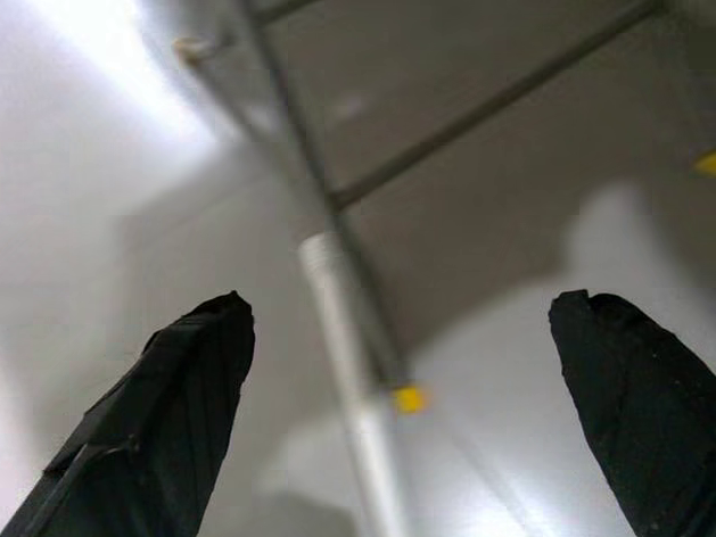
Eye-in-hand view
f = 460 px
* **the smooth white tube at (344, 372) depth from viewpoint:** 50.2 centimetres
* **point (465, 471) minus point (697, 488) depth:** 40.9 centimetres
* **point (681, 363) z-depth:** 7.2 centimetres
* **point (156, 350) depth (from camera):** 7.5 centimetres
* **camera depth of point (194, 117):** 68.7 centimetres
* **camera range to point (403, 388):** 50.3 centimetres
* **the smooth white tube at (344, 372) to point (681, 363) straight line:** 44.6 centimetres
